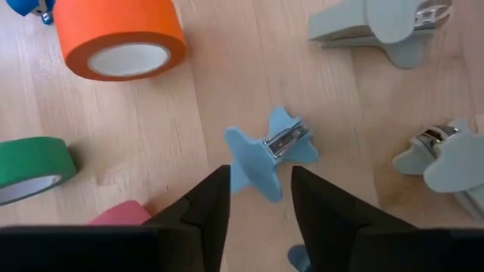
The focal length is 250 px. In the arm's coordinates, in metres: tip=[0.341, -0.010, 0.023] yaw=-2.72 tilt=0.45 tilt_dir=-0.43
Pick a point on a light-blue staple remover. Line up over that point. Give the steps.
Light-blue staple remover: pixel (269, 154)
Where the gripper would land: (266, 175)
Error right in the picture ~ 0.002 m
Error up in the picture ~ 0.010 m
Picture right, in the arm's axes = (cos(yaw), sin(yaw)) = (cos(-2.72), sin(-2.72)) = (-0.912, -0.409)
Picture up, in the arm's axes = (-sin(yaw), cos(yaw)) = (0.409, -0.912)
Move = error right * picture right + error up * picture up = 0.002 * (-0.912, -0.409) + 0.010 * (0.409, -0.912) = (0.002, -0.010) m
New position = tip + move = (0.341, -0.010) + (0.002, -0.010) = (0.343, -0.020) m
Distance to move = sqrt(0.002**2 + (-0.010)**2) = 0.010 m
Lined up before the move (within 0.02 m)? 0.010 < 0.02, so yes
